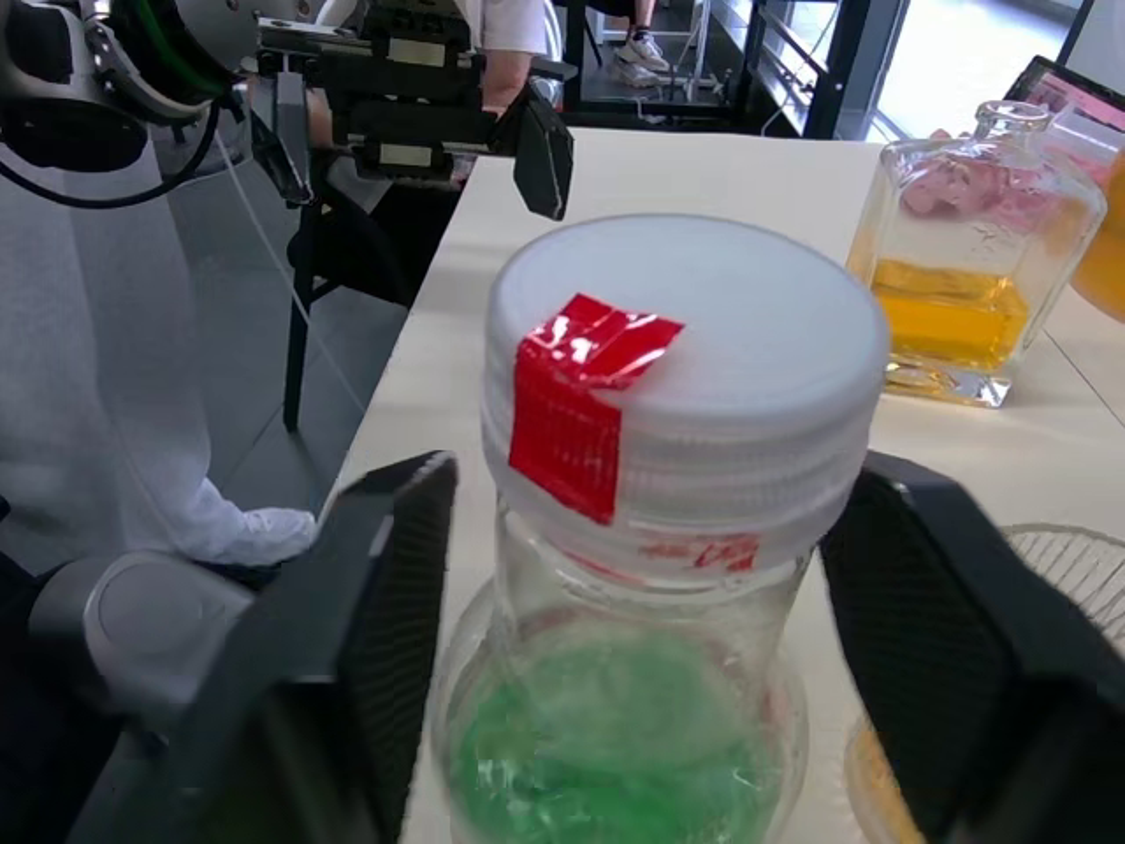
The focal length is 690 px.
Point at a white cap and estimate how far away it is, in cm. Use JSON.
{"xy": [744, 426], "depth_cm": 6.0}
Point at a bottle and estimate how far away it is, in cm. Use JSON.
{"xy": [978, 224], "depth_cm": 32.3}
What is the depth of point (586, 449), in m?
0.062
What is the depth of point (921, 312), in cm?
35.1
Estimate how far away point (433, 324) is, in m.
0.404
